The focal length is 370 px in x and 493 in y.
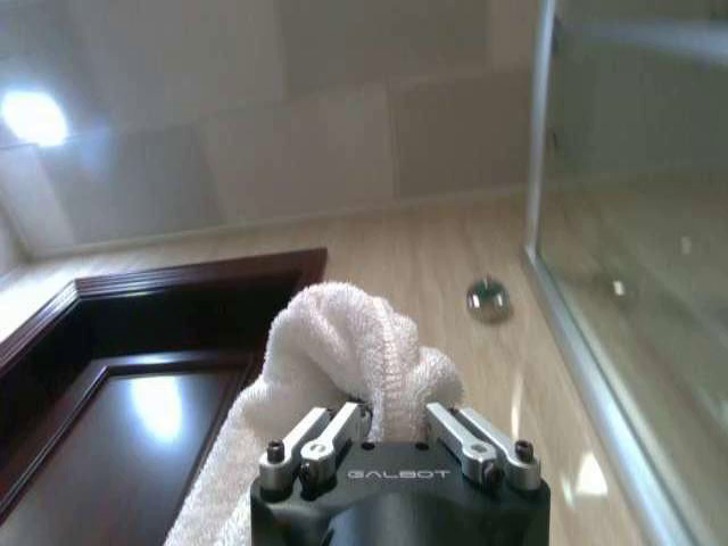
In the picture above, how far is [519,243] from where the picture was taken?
3.150 feet

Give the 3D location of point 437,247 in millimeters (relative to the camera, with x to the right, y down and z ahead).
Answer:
(192, -68, 1013)

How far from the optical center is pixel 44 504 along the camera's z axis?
754mm

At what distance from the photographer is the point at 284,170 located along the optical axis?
1.228 metres

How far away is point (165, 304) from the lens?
1.075 metres

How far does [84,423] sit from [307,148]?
82.9 centimetres

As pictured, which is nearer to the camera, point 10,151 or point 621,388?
point 621,388

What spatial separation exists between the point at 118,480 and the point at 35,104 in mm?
1051

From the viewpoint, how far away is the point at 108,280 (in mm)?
1143

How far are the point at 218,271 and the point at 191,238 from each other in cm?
34.4

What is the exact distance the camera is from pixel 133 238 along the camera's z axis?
1.371 m

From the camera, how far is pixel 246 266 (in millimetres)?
1063

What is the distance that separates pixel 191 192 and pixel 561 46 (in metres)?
1.150

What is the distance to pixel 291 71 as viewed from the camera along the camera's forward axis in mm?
1118

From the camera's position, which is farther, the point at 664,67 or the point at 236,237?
the point at 236,237

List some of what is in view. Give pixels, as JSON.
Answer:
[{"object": "white terry towel", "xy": [341, 342]}]

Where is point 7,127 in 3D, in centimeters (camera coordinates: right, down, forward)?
(-122.8, -39.1, 125.4)

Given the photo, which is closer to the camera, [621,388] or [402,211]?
[621,388]
